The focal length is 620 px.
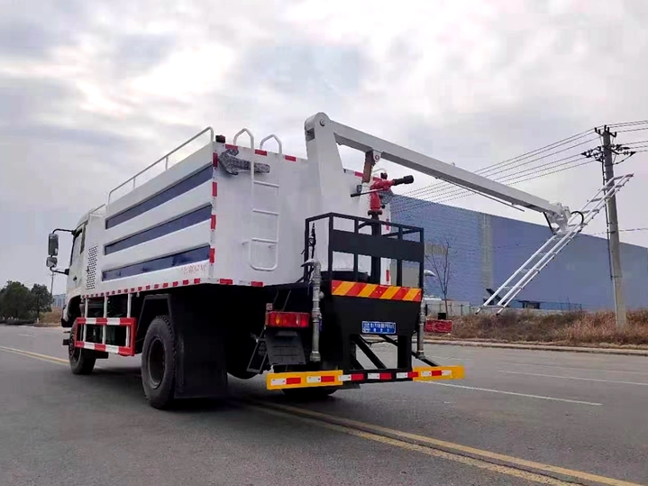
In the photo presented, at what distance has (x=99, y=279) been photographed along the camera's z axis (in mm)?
10900

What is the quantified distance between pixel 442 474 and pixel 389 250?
9.37 feet

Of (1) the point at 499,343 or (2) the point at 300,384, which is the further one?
(1) the point at 499,343

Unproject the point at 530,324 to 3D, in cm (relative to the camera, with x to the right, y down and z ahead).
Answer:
(994, 390, 2962)

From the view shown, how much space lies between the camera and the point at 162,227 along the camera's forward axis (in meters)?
8.47

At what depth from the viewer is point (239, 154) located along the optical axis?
7.32 m

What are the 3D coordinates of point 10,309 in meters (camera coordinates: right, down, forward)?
(-36.75, 7.81, 72.61)

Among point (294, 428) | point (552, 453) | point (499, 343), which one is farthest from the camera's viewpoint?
point (499, 343)

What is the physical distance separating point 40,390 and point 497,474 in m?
7.75

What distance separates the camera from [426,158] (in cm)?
928

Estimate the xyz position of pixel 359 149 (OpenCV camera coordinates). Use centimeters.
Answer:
(47, -125, 825)

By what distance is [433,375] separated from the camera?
285 inches

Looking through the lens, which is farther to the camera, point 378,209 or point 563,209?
point 563,209

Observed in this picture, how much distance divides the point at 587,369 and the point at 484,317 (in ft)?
57.5

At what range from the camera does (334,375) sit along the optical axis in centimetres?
634

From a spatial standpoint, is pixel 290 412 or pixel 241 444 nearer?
pixel 241 444

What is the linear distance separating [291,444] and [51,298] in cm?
7876

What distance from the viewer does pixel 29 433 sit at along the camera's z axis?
6.62 meters

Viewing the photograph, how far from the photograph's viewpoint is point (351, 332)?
21.6 ft

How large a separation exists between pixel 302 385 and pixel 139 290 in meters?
3.70

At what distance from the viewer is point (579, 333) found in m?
26.5

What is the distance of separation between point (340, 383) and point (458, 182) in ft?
15.6

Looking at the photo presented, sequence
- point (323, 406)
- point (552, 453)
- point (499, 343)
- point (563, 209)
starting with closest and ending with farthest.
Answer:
point (552, 453) < point (323, 406) < point (563, 209) < point (499, 343)
